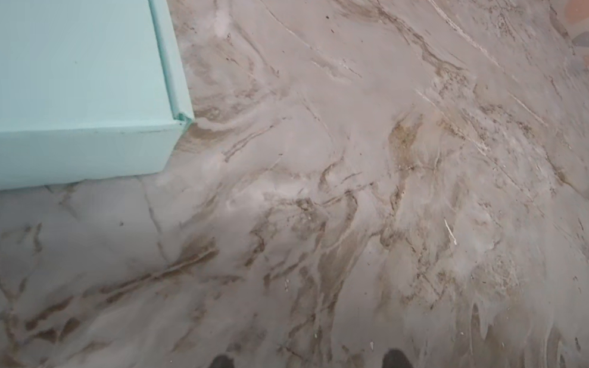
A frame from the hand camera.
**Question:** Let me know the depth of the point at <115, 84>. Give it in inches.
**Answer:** 6.2 in

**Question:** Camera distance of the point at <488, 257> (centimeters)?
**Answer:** 30.7 cm

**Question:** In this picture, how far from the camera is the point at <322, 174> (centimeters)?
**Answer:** 25.2 cm

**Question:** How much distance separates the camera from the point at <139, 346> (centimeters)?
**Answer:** 17.1 cm

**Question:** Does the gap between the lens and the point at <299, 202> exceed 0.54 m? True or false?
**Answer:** false

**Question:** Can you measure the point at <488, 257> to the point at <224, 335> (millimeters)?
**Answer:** 215 mm

